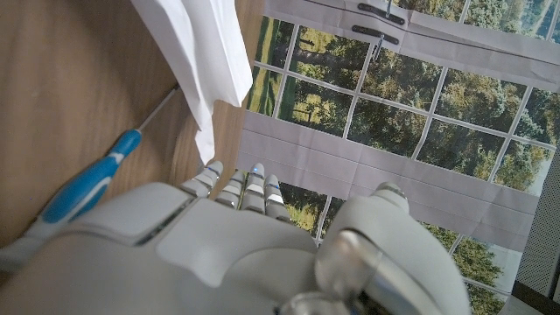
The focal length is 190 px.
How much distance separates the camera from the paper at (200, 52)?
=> Roughly 17.1 cm.
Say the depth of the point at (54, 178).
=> Roughly 9.4 cm.
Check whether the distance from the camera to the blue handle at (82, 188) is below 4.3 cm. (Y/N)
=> N.
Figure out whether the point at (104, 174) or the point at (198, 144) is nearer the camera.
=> The point at (104, 174).
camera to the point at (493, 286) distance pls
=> Roughly 57.7 cm.
